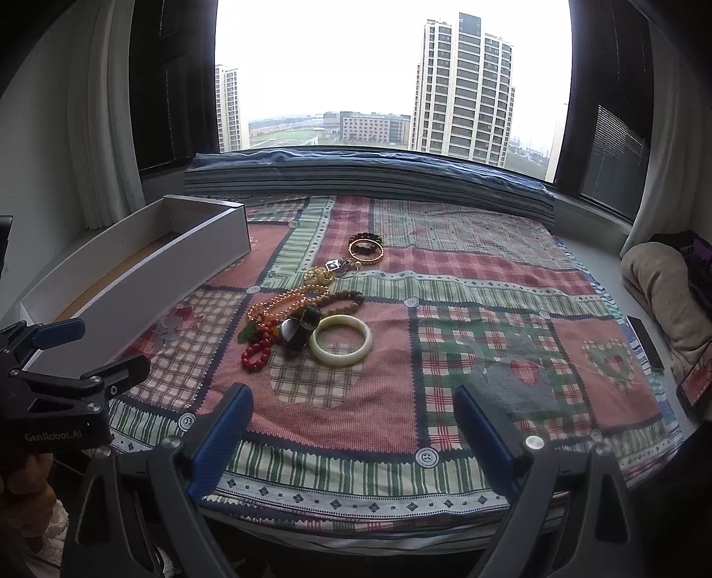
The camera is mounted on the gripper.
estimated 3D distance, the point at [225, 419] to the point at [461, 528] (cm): 23
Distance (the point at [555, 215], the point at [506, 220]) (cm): 24
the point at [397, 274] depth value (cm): 46
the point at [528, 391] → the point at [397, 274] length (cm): 28
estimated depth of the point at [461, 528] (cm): 17
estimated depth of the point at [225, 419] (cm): 9
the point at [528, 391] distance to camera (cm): 28
